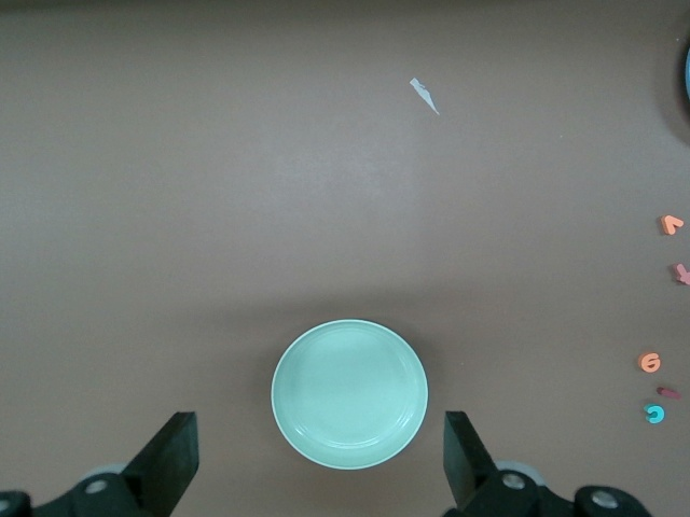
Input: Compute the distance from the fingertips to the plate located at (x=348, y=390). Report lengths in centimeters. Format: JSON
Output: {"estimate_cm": 39.3}
